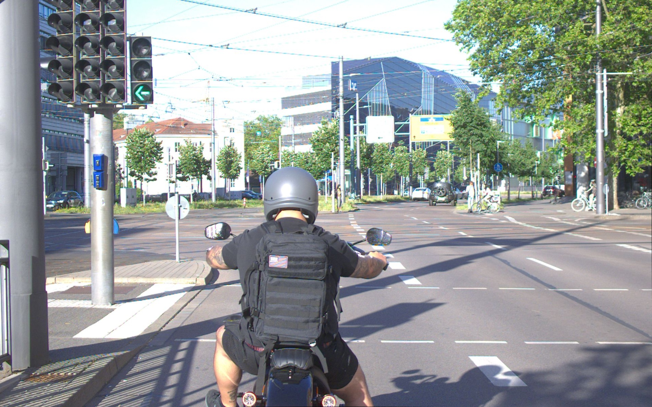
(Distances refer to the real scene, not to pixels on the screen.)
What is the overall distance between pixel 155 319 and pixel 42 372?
4176mm

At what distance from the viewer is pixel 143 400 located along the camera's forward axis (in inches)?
321

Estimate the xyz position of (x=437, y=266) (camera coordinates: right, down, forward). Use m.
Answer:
(2.08, 1.21, 21.17)

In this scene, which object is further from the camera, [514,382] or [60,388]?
[514,382]

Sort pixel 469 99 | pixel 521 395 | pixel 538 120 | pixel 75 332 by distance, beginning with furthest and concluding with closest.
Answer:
pixel 469 99 → pixel 538 120 → pixel 75 332 → pixel 521 395

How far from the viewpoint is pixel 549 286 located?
17763 millimetres

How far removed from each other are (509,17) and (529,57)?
253 centimetres

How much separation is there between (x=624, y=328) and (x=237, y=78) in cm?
3265

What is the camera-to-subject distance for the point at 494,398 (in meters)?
8.43

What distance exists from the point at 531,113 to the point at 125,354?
198ft

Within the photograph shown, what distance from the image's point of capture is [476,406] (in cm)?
806

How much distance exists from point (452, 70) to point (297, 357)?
3857 centimetres

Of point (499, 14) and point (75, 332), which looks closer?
point (75, 332)

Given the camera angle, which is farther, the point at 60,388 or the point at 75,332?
the point at 75,332

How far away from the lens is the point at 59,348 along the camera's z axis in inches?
403

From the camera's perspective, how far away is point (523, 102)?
67812mm

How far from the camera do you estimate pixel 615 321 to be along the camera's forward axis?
13290 mm

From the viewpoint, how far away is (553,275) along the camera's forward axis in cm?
1972

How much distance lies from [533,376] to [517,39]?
5701cm

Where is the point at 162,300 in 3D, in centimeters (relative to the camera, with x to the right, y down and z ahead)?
(-208, 129, 1494)

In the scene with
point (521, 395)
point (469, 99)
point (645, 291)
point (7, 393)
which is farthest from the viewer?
point (469, 99)

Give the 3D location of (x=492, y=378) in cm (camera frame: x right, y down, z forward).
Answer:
(134, 142, 927)

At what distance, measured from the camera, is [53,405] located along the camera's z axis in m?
7.47
